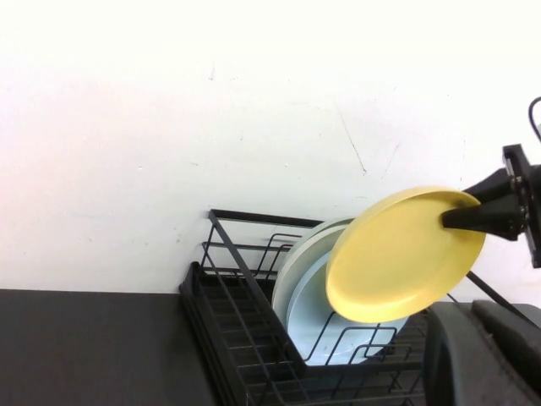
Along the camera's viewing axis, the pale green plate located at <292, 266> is 61.9 cm out.
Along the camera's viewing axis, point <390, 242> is 56.5 cm out.
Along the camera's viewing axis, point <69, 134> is 57.5 cm out.
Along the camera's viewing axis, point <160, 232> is 68.4 cm out.
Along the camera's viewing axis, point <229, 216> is 70.9 cm out.
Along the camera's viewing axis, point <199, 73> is 59.3 cm out.
